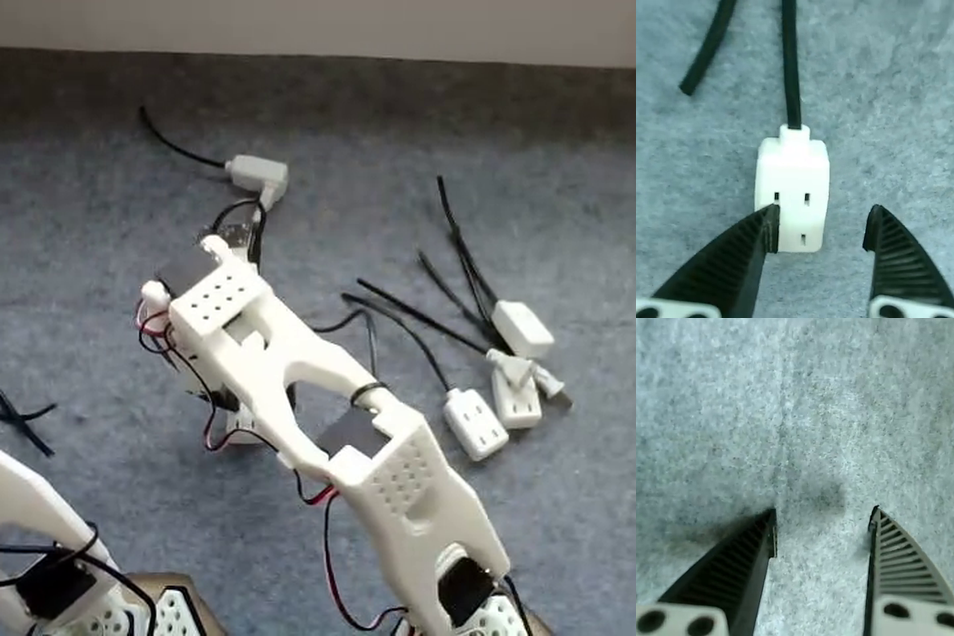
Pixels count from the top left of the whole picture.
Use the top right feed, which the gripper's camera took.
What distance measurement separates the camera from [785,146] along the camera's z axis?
120mm

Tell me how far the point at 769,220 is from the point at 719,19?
72 millimetres

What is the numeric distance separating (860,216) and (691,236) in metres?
0.087

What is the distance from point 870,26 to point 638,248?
0.148 meters

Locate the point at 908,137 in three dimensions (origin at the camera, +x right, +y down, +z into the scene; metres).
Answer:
(0.051, -0.010, 0.133)

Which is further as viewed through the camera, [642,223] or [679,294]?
[642,223]

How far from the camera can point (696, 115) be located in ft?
0.386

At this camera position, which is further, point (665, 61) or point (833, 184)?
point (833, 184)

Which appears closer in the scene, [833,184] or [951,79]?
[951,79]

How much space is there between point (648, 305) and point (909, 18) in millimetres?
119

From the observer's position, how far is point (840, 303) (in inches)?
7.87

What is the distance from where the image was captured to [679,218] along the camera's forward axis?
146 millimetres

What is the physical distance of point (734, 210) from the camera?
147mm

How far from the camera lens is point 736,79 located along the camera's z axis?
0.365 feet

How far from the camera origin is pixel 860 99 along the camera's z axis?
120 millimetres

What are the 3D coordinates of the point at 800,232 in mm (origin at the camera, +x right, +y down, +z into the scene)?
(3, 33, 135)

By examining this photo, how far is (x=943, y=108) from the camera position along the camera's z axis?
0.126 meters
